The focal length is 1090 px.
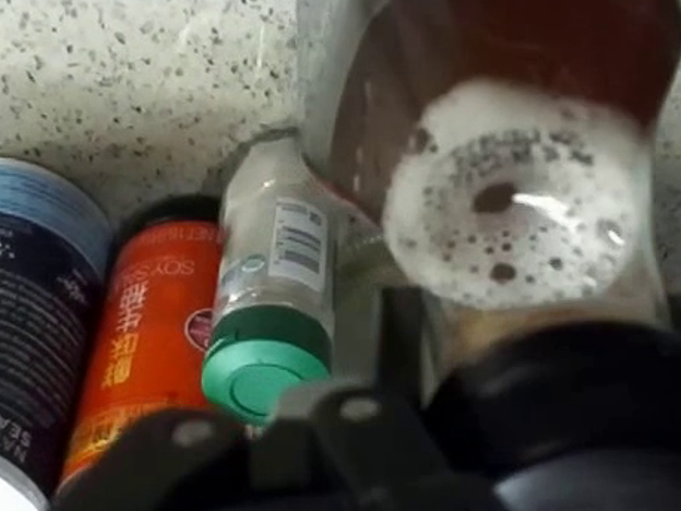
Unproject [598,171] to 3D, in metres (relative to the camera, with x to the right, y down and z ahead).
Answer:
(0.037, -0.012, 0.155)

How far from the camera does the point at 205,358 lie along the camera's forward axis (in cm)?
33.9

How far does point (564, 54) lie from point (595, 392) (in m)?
0.055

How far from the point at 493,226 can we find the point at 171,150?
28.4 centimetres

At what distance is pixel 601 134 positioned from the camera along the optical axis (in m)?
0.157

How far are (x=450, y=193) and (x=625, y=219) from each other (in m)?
0.025

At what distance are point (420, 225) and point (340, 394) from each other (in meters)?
0.038

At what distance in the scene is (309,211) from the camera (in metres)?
0.376

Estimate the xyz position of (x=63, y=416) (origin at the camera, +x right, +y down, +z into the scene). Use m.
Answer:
(-0.094, 0.055, 0.372)

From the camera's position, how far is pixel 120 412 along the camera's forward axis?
0.357 metres

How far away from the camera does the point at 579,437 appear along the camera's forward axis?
0.427 ft

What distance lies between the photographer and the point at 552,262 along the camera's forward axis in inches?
6.08

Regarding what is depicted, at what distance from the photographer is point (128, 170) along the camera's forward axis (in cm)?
43.0

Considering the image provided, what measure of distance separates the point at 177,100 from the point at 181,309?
0.082 meters

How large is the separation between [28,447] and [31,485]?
12 mm

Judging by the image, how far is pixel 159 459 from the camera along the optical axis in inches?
4.47

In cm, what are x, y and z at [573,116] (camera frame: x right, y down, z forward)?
(3.4, -2.0, 15.7)

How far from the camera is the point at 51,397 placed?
0.368m
